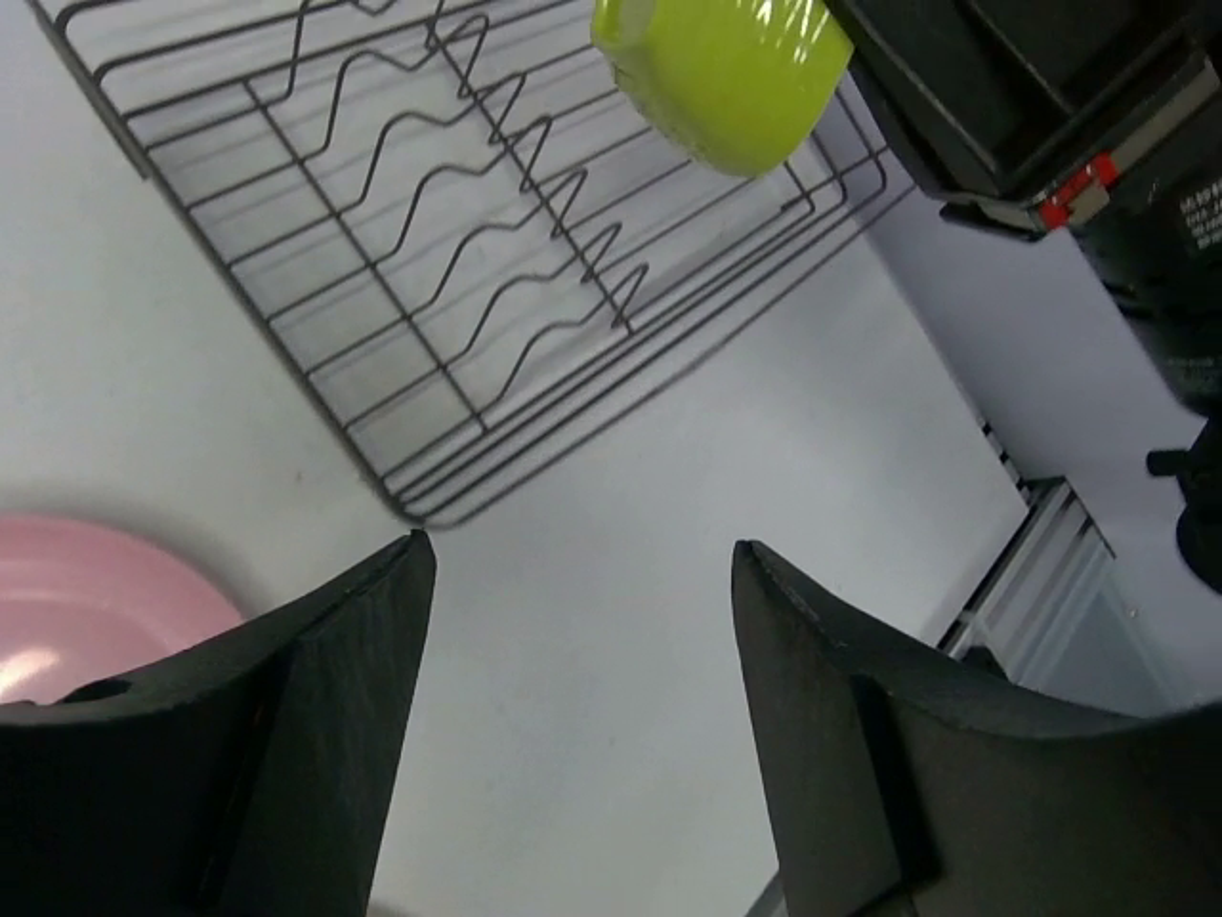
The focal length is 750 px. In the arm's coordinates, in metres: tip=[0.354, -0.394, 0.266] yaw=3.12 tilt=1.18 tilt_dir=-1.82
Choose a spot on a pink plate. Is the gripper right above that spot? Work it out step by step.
Pink plate: pixel (96, 602)
Spot straight below the gripper: (355, 606)
Error right in the picture ≈ -0.107 m
Error up in the picture ≈ -0.002 m
Picture right, in the arm's axes = (cos(yaw), sin(yaw)) = (cos(3.12), sin(3.12)) = (-1.000, 0.022)
Picture up, in the arm's axes = (-sin(yaw), cos(yaw)) = (-0.022, -1.000)
Move = error right × picture right + error up × picture up = -0.107 × (-1.000, 0.022) + (-0.002) × (-0.022, -1.000) = (0.107, 0.000) m
New position = tip + move = (0.354, -0.394) + (0.107, 0.000) = (0.461, -0.394) m
Length of the move = √(0.107² + 0.000²) = 0.107 m
Lined up (within 0.02 m)? 0.107 ≥ 0.02, so no
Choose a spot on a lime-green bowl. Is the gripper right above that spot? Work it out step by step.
Lime-green bowl: pixel (736, 77)
Spot straight below the gripper: (355, 606)
Error right in the picture ≈ 0.041 m
Error up in the picture ≈ 0.128 m
Picture right, in the arm's axes = (cos(yaw), sin(yaw)) = (cos(3.12), sin(3.12)) = (-1.000, 0.022)
Picture up, in the arm's axes = (-sin(yaw), cos(yaw)) = (-0.022, -1.000)
Move = error right × picture right + error up × picture up = 0.041 × (-1.000, 0.022) + 0.128 × (-0.022, -1.000) = (-0.044, -0.127) m
New position = tip + move = (0.354, -0.394) + (-0.044, -0.127) = (0.310, -0.521) m
Length of the move = √((-0.044)² + (-0.127)²) = 0.134 m
Lined up (within 0.02 m)? 0.134 ≥ 0.02, so no
